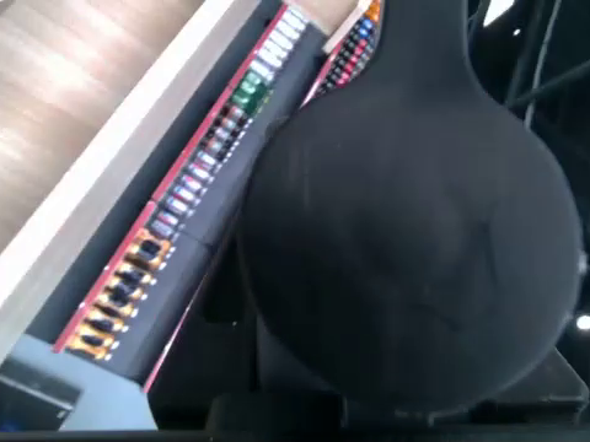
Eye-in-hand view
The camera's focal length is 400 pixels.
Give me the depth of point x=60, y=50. 0.555 m
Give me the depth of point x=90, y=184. 0.395 m
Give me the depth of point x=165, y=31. 0.635 m
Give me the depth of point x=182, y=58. 0.472 m
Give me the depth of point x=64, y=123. 0.532 m
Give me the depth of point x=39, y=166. 0.506 m
